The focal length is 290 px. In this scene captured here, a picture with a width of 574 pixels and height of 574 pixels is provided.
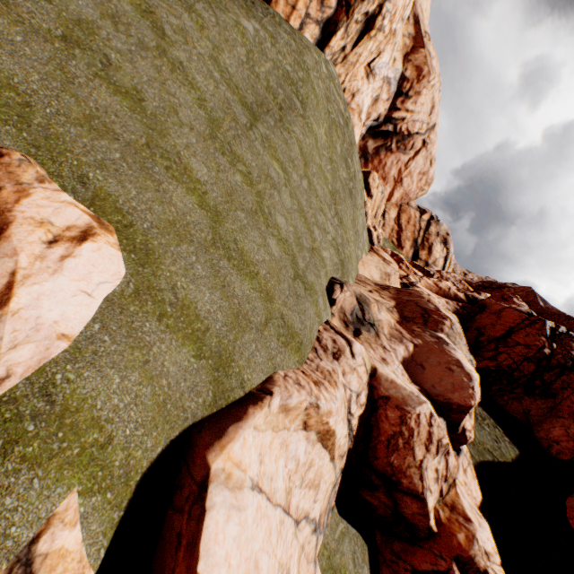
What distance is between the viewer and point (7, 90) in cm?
576

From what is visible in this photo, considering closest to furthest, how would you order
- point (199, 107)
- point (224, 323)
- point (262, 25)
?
1. point (224, 323)
2. point (199, 107)
3. point (262, 25)

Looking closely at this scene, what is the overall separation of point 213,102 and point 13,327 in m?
10.5

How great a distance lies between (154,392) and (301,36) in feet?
85.8

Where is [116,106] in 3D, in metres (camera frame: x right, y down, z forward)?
(-4.49, -4.75, 7.55)

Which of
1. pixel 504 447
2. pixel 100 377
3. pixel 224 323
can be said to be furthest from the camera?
pixel 504 447

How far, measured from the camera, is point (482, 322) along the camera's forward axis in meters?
35.1

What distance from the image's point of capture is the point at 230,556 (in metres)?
5.00

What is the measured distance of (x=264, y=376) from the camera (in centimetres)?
855

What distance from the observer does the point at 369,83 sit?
3469cm

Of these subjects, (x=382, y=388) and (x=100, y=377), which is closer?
(x=100, y=377)

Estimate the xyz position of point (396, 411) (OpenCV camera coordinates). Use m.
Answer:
(4.61, 5.22, 12.05)

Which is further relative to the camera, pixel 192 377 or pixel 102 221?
pixel 192 377

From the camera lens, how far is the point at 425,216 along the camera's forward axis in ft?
194

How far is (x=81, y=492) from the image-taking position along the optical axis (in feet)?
14.1

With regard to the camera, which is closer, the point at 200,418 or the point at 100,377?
the point at 100,377

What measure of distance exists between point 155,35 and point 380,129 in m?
42.2

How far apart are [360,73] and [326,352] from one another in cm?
3350

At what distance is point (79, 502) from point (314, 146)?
62.1ft

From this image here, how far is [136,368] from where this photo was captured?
5.55m

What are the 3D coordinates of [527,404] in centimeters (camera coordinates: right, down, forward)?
(2421, 1186, 2886)

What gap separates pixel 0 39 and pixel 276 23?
1801 centimetres

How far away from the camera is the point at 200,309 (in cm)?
739
